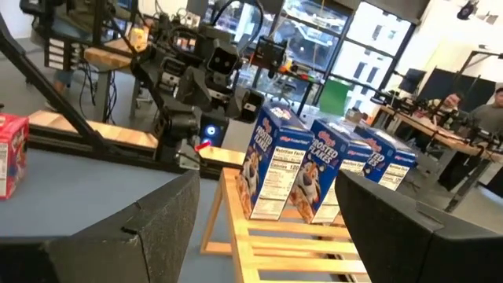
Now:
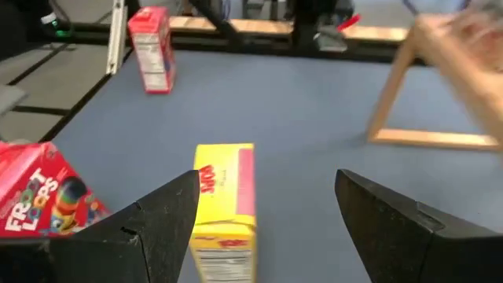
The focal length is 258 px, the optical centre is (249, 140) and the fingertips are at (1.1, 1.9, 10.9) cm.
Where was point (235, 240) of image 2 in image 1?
out of view
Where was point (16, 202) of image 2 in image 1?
out of view
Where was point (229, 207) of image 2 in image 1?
out of view
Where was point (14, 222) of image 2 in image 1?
out of view
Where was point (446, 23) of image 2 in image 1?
[235, 177]
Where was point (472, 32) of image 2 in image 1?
[242, 190]
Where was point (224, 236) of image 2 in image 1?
out of view
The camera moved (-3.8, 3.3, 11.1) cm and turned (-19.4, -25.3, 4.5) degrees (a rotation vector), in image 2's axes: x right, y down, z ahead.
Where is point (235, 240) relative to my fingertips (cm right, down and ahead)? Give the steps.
Same point in image 1: out of view, so can't triangulate
Depth by eye ≈ 15.5 cm
Right of the camera = (x - centre x) * depth / focal length = (235 - 249) * 15.5 / 258 = -0.8 cm
Down from the camera = (y - centre y) * depth / focal length = (240 - 140) * 15.5 / 258 = 6.0 cm
From the fingertips = (right, down, depth) - fingertips = (-0.8, 6.0, 15.5) - (1.1, 1.9, 10.9) = (-1.9, 4.1, 4.6) cm
Between the fingers? no
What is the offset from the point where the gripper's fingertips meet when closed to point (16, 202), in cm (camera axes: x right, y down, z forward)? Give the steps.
Same point in image 1: out of view, so can't triangulate
Depth by eye ≈ 17.7 cm
Right of the camera ≈ -16.3 cm
Down from the camera ≈ 4.3 cm
From the fingertips = (right, down, depth) - fingertips = (-16.3, 4.3, 17.7) - (1.1, 1.9, 10.9) = (-17.4, 2.4, 6.8) cm
Between the fingers? no
